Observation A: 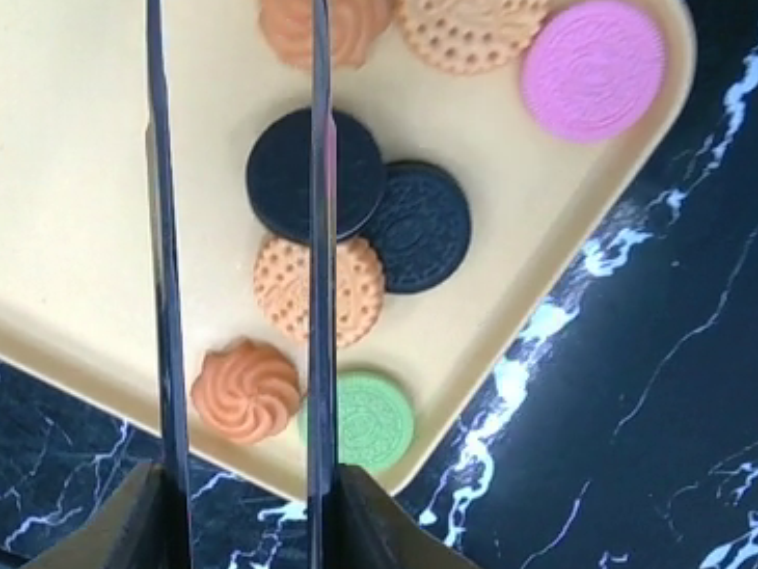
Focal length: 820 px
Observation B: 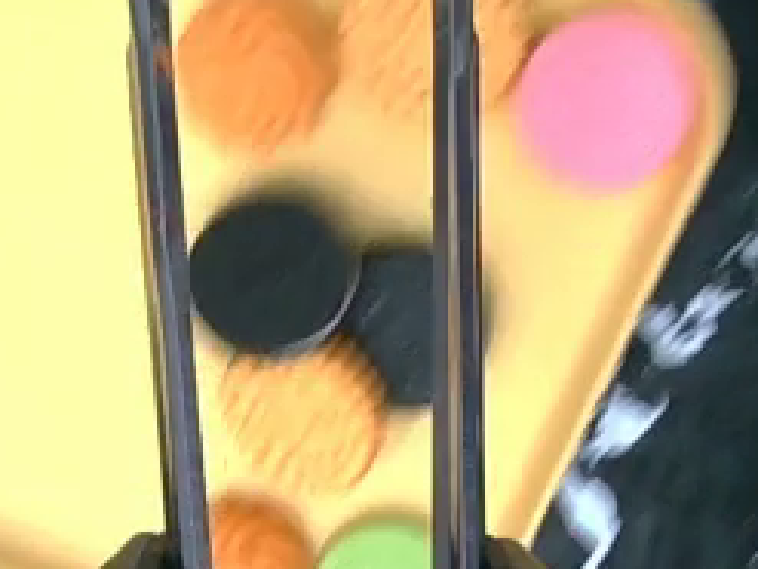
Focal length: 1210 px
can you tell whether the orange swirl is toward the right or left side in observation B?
left

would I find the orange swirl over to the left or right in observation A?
left

